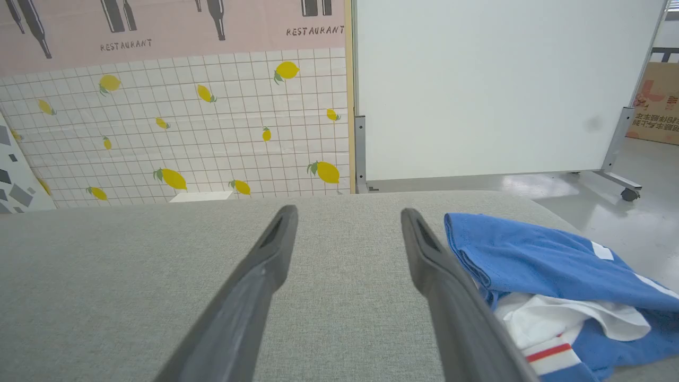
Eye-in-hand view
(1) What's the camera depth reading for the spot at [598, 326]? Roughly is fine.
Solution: The spot at [598, 326] lies at roughly 201 mm from the camera.
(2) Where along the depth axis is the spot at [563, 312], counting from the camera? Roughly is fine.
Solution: Seen from the camera, the spot at [563, 312] lies at a depth of 204 mm.
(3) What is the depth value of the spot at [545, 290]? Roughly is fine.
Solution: From the lens, the spot at [545, 290] is about 221 mm away.
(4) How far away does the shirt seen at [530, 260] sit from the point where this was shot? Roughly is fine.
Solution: The camera is separated from the shirt seen at [530, 260] by 246 mm.
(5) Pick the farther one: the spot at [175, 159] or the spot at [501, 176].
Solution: Seen from the camera, of the spot at [175, 159] and the spot at [501, 176] the further one is the spot at [501, 176].
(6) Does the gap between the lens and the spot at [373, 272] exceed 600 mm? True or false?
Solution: false
